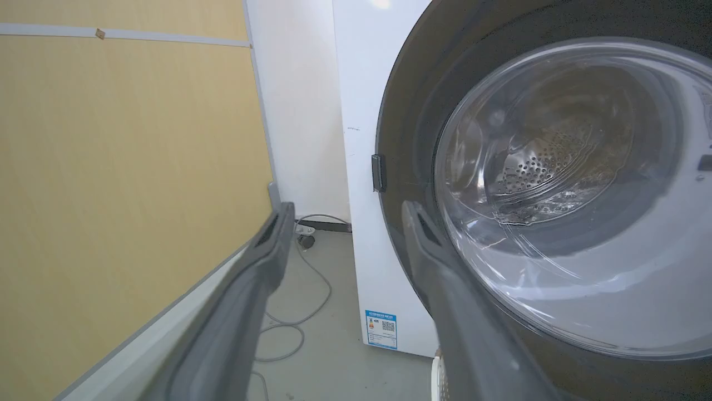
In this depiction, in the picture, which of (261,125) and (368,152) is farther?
(261,125)

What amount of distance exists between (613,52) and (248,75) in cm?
103.3

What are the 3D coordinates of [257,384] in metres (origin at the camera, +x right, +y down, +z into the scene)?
(-0.224, 0.440, 0.615)

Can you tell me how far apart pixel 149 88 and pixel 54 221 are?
14.51 inches

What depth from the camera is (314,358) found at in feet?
2.20

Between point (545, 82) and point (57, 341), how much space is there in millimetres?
997

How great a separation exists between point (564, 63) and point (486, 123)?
116 millimetres

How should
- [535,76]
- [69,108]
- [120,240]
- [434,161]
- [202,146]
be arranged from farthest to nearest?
1. [202,146]
2. [120,240]
3. [69,108]
4. [434,161]
5. [535,76]

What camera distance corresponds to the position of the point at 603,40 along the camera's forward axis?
0.976 feet

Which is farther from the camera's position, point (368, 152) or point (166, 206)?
point (166, 206)

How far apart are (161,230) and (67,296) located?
0.787ft

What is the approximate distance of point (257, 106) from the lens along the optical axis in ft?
3.53

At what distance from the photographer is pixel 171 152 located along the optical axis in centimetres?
74.9

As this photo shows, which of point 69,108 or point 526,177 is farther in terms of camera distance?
point 69,108

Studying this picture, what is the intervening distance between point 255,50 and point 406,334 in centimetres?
108.1

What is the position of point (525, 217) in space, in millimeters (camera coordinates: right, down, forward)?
(286, 41, 454)

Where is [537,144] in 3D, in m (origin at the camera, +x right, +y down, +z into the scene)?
(0.278, -0.074, 0.411)

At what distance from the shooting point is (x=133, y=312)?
2.222 ft

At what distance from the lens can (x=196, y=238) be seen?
2.792 feet

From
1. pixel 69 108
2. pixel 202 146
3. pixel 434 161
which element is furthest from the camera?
pixel 202 146

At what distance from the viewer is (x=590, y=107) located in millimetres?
365

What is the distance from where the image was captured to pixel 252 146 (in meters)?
1.07

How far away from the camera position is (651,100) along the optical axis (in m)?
0.32
